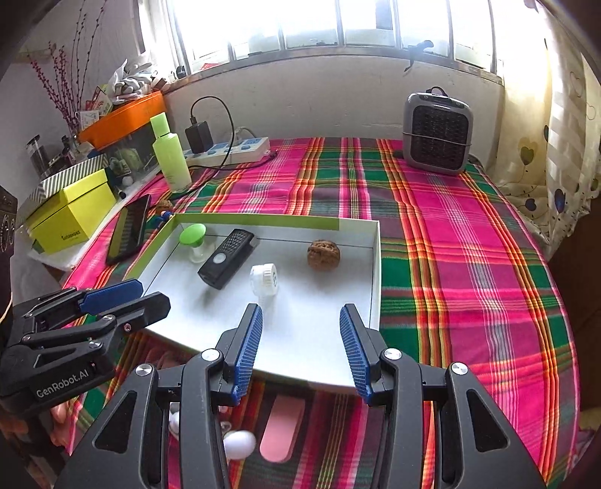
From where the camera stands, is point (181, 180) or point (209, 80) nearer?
point (181, 180)

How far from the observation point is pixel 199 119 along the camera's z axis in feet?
1.794

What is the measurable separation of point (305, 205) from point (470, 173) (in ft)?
1.061

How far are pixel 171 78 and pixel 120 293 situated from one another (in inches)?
26.27

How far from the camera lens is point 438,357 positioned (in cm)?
14.3

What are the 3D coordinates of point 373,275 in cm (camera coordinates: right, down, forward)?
(6.8, 2.1, 20.4)

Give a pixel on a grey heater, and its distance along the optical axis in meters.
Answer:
[438,133], 0.276 meters

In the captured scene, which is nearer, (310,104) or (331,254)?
(331,254)

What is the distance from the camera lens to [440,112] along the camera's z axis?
0.253 m

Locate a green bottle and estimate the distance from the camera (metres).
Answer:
(170, 154), 0.332 metres

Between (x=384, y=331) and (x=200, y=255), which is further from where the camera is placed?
(x=200, y=255)

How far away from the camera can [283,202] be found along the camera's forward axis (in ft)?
1.010

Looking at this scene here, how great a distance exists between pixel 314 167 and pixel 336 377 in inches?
12.76

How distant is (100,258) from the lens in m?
0.289

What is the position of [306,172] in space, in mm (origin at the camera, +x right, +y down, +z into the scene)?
(13, -132, 363)

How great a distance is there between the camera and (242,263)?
235 mm

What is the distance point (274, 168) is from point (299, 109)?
0.247 m

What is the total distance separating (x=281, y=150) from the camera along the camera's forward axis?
0.445 metres

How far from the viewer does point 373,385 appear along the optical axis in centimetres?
6.8
